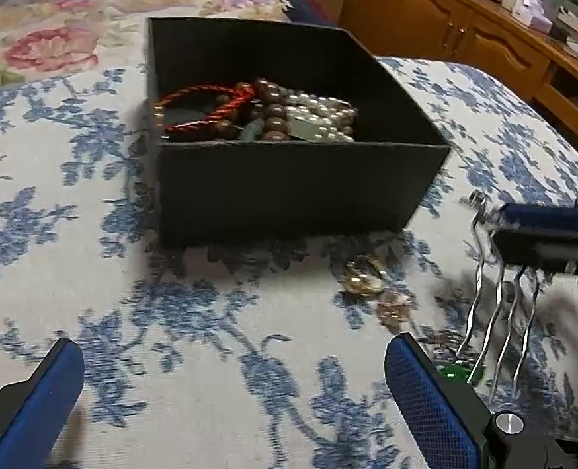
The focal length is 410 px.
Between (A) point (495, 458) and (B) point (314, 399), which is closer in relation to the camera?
(A) point (495, 458)

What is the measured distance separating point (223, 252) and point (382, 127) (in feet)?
0.375

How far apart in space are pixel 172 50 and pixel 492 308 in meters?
0.228

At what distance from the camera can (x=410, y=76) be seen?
1.169ft

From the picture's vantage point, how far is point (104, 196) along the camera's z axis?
181mm

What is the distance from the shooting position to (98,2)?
1.030 metres

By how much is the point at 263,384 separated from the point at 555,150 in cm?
38.2

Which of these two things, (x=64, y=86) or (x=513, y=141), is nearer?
(x=64, y=86)

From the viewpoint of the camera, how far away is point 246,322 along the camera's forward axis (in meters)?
0.157

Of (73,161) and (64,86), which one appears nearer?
(73,161)

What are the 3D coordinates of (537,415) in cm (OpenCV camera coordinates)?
(12.2, 8.5, 15.5)

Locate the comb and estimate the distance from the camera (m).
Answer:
(501, 309), 0.193 m

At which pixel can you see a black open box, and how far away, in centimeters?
(289, 190), 16.2 centimeters

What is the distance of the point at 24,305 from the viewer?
135mm

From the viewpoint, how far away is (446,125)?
1.012 feet

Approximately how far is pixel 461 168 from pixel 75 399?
0.885ft

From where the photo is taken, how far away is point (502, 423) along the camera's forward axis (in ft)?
0.238

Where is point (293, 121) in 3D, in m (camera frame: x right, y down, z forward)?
(0.003, -0.064, 0.224)

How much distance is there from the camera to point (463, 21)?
1.265 meters

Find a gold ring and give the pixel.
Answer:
[366, 276]

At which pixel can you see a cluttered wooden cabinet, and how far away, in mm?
(468, 5), 1225 mm
